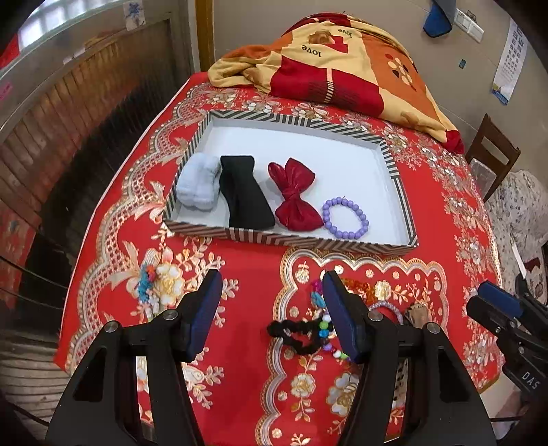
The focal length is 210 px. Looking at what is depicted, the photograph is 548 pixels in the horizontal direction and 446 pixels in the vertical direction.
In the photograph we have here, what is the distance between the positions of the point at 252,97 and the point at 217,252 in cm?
36.5

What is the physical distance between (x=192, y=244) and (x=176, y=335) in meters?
0.195

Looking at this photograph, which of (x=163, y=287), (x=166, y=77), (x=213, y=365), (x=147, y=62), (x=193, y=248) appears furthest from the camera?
(x=166, y=77)

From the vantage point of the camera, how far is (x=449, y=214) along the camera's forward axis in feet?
1.061

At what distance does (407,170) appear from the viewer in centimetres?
36.2

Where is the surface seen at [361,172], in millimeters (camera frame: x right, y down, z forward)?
(157, -90, 335)

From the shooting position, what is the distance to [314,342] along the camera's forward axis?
0.659ft

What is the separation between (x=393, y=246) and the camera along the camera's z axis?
23.6 centimetres

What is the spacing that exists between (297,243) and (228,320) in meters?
0.119

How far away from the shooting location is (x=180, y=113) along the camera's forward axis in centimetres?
38.0

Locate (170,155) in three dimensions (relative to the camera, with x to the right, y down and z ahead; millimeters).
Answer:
(-174, -119, 320)

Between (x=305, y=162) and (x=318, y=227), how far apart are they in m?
0.120

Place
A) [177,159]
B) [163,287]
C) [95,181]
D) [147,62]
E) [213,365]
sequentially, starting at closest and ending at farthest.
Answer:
[213,365] → [163,287] → [177,159] → [95,181] → [147,62]

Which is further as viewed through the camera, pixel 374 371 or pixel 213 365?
pixel 213 365

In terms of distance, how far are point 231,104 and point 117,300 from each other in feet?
1.393

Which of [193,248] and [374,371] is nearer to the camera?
[374,371]

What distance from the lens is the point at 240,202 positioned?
24.9 cm

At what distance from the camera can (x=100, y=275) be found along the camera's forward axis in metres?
0.216

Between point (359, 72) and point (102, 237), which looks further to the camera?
point (359, 72)

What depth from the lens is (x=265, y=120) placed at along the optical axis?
1.130ft

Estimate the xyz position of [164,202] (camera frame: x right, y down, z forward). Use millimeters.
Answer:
(-154, -32, 276)

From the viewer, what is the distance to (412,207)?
318 millimetres

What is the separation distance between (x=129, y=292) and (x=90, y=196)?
11.41 inches
